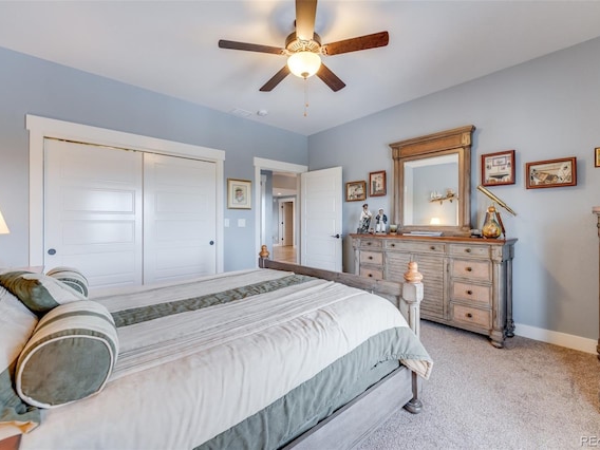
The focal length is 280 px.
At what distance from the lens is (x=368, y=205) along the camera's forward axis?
4052mm

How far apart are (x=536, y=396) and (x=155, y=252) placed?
3.78m

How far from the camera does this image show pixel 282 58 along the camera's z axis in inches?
104

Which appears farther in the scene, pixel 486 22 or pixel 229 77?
pixel 229 77

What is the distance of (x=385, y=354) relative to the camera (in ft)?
4.67

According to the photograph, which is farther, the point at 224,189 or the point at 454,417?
the point at 224,189

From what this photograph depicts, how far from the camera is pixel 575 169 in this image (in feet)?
7.75

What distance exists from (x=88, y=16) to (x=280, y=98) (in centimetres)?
190

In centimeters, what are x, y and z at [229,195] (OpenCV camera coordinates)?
(-100, -42, 399)

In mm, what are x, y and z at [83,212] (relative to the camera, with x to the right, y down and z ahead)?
(-2253, -129, 2970)

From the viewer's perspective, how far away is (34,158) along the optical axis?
8.83ft

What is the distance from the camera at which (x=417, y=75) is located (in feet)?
9.43

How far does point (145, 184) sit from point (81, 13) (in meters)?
1.67

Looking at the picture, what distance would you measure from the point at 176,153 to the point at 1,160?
1.51m

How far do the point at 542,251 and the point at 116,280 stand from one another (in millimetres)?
4429

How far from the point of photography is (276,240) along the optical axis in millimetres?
11572

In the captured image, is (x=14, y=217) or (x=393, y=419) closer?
(x=393, y=419)

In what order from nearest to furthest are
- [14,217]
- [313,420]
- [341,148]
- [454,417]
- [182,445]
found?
[182,445] → [313,420] → [454,417] → [14,217] → [341,148]

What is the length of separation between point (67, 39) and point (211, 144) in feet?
5.47

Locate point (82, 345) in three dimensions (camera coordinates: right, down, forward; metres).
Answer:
(-0.59, 0.33, 0.77)

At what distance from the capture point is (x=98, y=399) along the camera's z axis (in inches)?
30.1

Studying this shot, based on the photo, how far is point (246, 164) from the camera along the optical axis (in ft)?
13.7

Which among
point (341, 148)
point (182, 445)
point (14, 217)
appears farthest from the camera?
point (341, 148)
